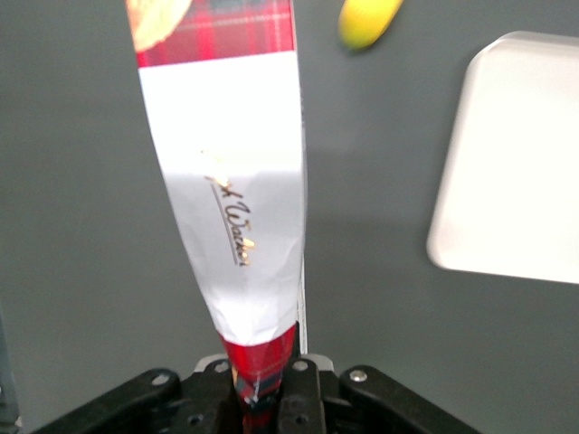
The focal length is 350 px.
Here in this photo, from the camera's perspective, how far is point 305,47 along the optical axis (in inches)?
14.93

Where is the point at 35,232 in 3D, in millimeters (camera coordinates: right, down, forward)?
(-335, 14, 456)

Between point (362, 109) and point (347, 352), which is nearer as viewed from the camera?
point (362, 109)

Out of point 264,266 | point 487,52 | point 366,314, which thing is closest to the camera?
point 264,266

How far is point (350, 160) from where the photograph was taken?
412 mm

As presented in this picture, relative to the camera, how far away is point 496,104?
391mm

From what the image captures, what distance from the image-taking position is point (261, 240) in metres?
0.079

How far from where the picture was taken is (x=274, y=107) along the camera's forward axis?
6.8 cm

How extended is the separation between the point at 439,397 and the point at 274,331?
0.527 m

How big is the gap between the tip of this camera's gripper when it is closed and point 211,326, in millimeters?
353

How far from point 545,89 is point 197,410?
1.529 ft

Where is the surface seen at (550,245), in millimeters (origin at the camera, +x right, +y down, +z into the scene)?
(326, 30, 439)

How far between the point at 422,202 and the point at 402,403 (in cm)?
36.3

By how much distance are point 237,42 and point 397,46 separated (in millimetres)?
369

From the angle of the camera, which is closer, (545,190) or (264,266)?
(264,266)

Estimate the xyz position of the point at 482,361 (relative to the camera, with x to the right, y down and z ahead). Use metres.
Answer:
(0.268, 0.197, 0.491)

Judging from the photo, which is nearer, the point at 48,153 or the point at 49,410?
the point at 48,153

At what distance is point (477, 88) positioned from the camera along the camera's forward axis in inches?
15.21

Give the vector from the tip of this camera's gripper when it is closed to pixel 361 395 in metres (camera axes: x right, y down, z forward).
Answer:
(0.032, -0.003, -0.064)

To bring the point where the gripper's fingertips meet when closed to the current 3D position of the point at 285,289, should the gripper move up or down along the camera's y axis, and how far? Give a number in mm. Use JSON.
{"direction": "up", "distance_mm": 36}

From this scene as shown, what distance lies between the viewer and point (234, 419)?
105mm

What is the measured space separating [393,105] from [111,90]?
0.321 m

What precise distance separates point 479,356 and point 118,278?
511 mm

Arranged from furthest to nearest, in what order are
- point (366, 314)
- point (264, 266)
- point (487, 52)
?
1. point (366, 314)
2. point (487, 52)
3. point (264, 266)

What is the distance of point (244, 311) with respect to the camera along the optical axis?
0.084 metres

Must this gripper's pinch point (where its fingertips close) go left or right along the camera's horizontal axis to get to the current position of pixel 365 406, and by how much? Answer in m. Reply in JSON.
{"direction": "right", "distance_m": 0.033}

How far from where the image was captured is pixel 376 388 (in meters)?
0.101
